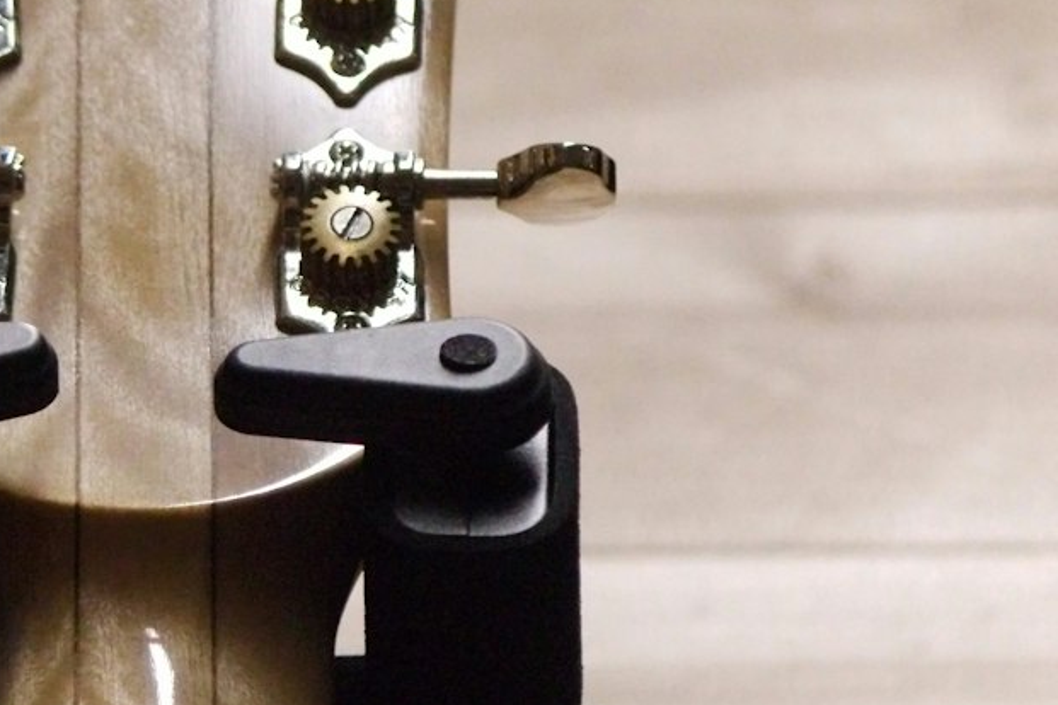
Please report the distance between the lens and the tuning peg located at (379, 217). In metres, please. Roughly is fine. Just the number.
0.72

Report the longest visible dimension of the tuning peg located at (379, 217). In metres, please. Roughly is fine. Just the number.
0.05

